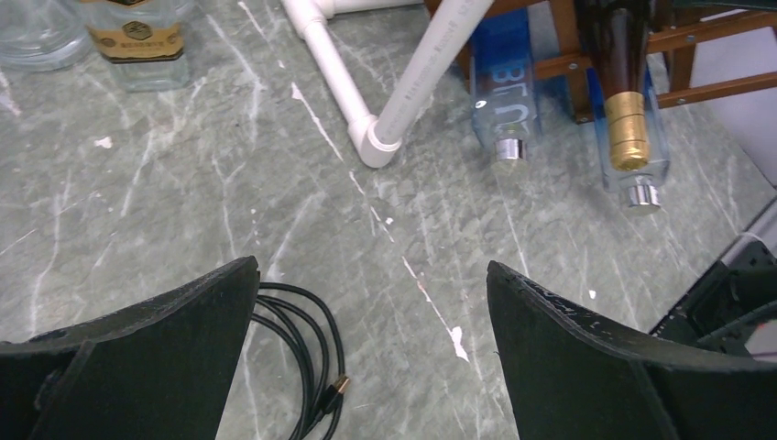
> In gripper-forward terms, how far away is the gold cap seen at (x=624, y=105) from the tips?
0.210 m
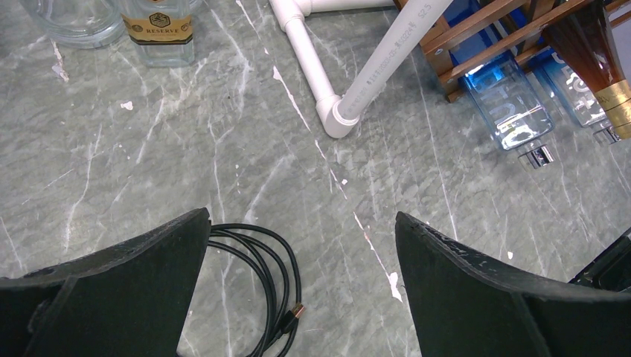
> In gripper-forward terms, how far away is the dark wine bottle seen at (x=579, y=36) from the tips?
0.277 m
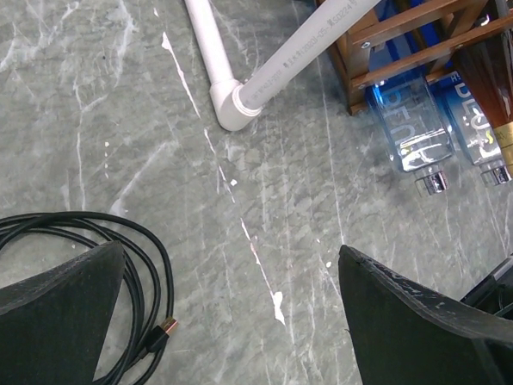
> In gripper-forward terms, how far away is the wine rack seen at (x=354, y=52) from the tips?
0.209 m
